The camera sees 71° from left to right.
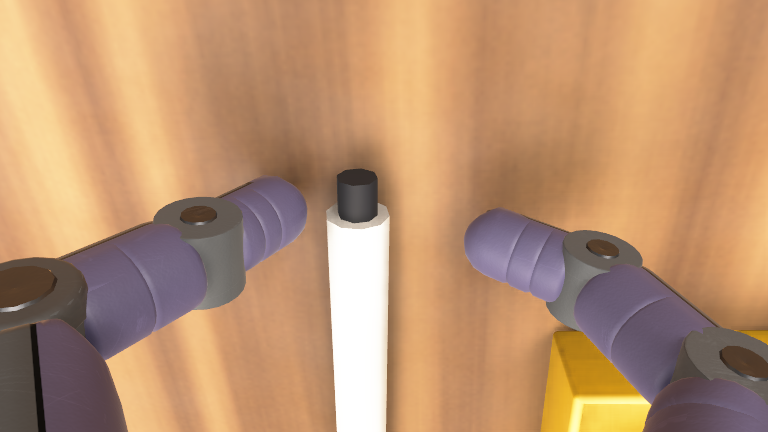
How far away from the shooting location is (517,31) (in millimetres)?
118

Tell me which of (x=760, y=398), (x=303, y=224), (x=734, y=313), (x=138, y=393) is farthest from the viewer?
(x=138, y=393)

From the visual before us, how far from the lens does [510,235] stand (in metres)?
0.12

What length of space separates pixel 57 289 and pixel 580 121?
0.367 feet

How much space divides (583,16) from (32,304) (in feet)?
0.38

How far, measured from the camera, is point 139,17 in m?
0.12

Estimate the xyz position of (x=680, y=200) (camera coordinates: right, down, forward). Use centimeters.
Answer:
(7.5, -0.4, 13.6)

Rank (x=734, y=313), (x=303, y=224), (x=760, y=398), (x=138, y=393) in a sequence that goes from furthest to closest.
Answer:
(x=138, y=393)
(x=734, y=313)
(x=303, y=224)
(x=760, y=398)

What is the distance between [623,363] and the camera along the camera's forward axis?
9.7cm

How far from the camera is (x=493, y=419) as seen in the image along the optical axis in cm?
17.8

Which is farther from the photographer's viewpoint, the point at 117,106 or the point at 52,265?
the point at 117,106

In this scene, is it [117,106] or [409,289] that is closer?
[117,106]

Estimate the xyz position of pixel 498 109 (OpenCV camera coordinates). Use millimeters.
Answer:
(27, -25, 127)

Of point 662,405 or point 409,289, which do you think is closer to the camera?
point 662,405

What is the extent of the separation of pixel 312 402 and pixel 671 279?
11.7cm

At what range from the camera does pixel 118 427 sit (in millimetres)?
69

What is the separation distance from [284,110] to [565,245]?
0.236 ft

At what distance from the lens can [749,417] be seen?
0.07 m

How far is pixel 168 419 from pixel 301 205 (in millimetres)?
111

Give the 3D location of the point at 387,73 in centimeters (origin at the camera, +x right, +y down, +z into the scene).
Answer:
(0.1, -3.3, 12.4)

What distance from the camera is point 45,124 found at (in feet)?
0.44

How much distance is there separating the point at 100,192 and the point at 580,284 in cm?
12.3

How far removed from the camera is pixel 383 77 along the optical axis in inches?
4.90
